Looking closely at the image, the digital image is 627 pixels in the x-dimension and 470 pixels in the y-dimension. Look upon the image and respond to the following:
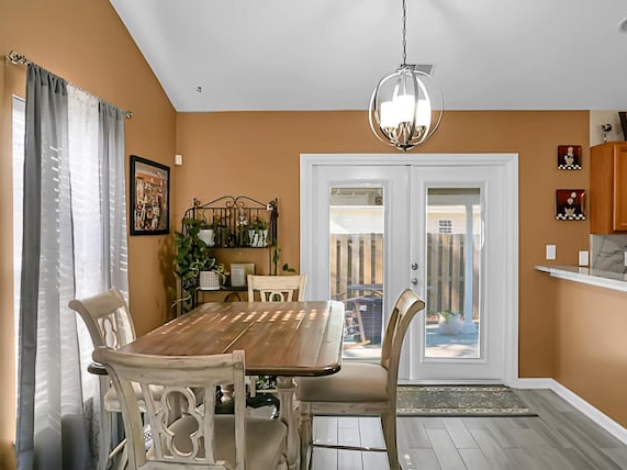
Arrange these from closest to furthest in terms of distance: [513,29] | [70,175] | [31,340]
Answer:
[31,340], [70,175], [513,29]

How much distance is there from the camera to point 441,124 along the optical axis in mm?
4070

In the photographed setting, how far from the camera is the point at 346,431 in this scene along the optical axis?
322cm

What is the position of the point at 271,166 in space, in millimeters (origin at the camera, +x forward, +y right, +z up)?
(4138, -350, 579)

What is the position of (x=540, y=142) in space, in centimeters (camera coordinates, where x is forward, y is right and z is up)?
(399, 188, 77)

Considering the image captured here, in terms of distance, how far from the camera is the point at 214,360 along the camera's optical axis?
1.44m

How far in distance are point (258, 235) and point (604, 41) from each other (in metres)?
2.80

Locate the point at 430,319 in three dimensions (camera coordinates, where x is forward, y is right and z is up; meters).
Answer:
(4.16, 1.01, -0.72)

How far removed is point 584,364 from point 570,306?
44cm

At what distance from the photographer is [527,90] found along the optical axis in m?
3.75

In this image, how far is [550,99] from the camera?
3831 mm

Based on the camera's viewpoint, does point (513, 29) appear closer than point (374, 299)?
Yes

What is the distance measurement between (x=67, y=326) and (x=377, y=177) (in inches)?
102

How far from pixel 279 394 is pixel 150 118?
244 cm

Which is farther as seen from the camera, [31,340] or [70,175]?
[70,175]

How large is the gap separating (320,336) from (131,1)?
238 cm

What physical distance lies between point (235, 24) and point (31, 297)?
6.81ft

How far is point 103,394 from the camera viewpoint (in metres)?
2.46

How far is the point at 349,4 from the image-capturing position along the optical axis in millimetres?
2997

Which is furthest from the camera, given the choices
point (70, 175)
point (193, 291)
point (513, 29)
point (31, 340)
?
point (193, 291)

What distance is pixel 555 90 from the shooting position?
3.72 meters

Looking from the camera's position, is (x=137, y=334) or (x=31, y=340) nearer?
(x=31, y=340)

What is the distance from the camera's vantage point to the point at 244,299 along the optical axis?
4.19 meters
